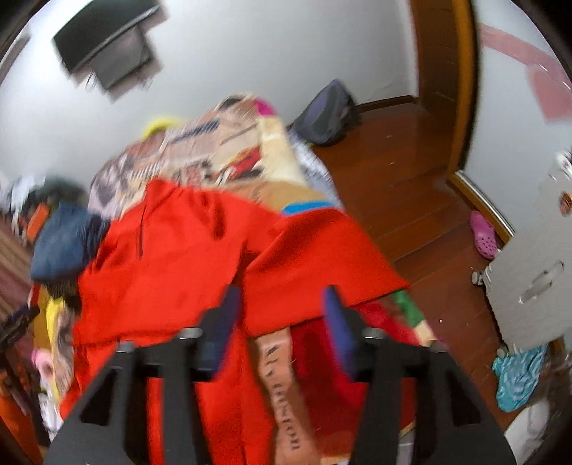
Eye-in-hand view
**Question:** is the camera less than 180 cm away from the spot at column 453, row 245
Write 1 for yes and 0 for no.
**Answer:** 1

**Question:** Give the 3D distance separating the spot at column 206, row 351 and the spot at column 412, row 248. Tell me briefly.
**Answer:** Somewhere around 91.6 cm.

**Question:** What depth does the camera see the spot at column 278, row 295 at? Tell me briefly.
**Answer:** I'd say 21.1 cm.

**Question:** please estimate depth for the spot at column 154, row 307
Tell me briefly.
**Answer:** It's roughly 22.2 cm from the lens.

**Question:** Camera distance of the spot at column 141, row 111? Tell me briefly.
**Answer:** Depth: 108.0 cm.

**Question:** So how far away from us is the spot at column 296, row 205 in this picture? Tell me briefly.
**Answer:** It's roughly 32.8 cm from the lens.

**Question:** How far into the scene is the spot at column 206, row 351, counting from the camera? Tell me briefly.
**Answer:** About 6.9 cm.

